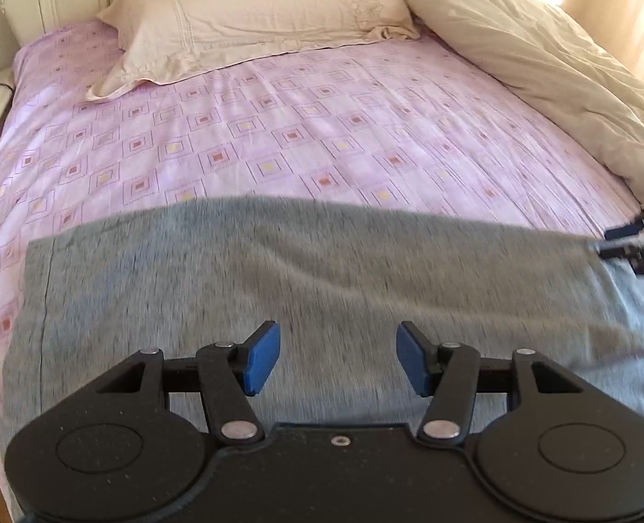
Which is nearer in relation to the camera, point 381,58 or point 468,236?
point 468,236

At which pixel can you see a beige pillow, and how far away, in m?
[256, 23], 0.439 m

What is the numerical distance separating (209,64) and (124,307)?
0.396 m

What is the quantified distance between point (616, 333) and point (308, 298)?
259 mm

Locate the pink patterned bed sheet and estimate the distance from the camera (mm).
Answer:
(293, 133), 338 mm

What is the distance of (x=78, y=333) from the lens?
0.187 m

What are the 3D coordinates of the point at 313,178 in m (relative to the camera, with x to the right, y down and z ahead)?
(-0.008, -0.074, 0.300)

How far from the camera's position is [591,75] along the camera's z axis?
0.507m

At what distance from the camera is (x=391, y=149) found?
1.104 feet

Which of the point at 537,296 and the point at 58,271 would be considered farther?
the point at 537,296

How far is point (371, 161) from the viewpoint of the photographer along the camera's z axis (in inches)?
12.66

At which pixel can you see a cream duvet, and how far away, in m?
(546, 73), 0.439 m

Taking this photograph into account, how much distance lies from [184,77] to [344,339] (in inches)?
16.77

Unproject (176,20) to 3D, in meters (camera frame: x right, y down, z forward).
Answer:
(-0.221, -0.349, 0.373)

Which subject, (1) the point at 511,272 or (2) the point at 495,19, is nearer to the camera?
(1) the point at 511,272

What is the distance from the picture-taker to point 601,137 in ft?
1.311

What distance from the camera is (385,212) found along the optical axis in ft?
0.881

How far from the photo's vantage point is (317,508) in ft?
0.141

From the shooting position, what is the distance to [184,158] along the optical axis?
0.305 m

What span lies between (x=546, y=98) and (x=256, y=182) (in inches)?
20.80
